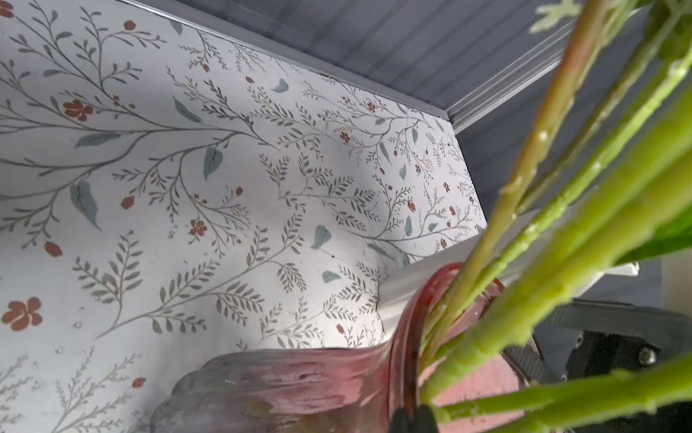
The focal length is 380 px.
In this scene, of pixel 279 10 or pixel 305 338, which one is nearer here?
pixel 305 338

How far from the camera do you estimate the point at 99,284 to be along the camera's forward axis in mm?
267

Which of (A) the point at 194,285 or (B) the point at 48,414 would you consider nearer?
(B) the point at 48,414

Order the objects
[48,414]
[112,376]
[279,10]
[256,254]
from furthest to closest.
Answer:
[279,10]
[256,254]
[112,376]
[48,414]

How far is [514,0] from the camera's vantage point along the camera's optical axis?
1.672ft

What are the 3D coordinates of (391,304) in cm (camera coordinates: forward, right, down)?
(39.5, 5.0, 8.6)

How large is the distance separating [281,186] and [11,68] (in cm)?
19.3

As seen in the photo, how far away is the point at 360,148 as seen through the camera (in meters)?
0.493

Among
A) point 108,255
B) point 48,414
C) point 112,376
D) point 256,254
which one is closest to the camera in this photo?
point 48,414

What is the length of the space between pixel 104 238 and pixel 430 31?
461 millimetres

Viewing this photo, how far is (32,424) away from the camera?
8.91 inches

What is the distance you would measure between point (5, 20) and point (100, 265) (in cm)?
16.6

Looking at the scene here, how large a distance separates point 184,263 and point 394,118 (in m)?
0.376

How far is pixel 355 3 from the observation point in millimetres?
464

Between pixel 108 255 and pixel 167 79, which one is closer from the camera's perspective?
pixel 108 255

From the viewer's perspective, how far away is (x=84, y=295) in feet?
0.853

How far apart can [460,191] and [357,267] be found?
11.95 inches

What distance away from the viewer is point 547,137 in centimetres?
6.8

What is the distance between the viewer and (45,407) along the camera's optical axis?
0.231m

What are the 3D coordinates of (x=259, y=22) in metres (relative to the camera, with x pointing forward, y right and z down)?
(0.464, -0.096, -0.212)

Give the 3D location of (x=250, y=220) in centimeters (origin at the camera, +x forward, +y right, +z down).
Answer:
(35.2, -8.0, 0.3)

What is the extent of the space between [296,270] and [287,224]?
0.137 ft

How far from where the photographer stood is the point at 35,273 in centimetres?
25.0
